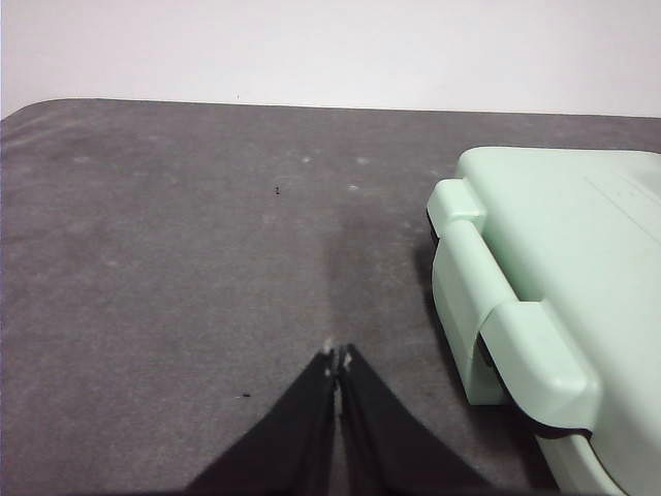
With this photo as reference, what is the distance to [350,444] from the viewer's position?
103 millimetres

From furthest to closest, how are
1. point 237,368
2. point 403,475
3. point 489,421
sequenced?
1. point 237,368
2. point 489,421
3. point 403,475

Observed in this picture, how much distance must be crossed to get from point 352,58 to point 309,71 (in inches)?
2.50

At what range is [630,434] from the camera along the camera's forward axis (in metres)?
0.15

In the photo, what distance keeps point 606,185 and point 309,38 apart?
0.48 meters

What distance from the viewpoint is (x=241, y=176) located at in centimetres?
47.7

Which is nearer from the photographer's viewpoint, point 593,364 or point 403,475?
point 403,475

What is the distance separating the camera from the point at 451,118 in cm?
67.4

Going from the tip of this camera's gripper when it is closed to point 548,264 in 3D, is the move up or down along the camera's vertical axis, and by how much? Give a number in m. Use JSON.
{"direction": "up", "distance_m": 0.020}

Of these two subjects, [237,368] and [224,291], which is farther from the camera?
[224,291]

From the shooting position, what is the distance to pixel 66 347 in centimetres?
27.1

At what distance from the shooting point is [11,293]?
0.31 meters

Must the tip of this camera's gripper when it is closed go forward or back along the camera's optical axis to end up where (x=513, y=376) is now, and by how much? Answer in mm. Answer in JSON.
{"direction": "forward", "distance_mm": 52}

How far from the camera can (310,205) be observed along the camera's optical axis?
0.43 meters

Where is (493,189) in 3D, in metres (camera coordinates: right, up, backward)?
(0.093, 0.035, -0.281)

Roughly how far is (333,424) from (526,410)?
10.1cm

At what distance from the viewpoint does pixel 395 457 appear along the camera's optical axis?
0.07m

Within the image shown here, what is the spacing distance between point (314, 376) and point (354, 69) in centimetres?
63.5

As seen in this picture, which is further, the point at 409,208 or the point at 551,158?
the point at 409,208

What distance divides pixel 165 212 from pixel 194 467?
246 mm

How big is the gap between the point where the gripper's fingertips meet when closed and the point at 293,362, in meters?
0.15

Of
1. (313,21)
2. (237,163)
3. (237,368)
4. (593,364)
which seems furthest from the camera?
(313,21)

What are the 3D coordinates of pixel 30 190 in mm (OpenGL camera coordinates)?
(-277, 52, -425)

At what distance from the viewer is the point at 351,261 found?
1.179 feet

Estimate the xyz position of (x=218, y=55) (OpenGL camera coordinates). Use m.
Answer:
(-0.163, 0.263, -0.641)

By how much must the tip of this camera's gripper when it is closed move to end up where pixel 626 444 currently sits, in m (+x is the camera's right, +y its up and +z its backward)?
(0.096, -0.039, -0.024)

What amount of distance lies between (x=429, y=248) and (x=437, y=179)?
0.452 ft
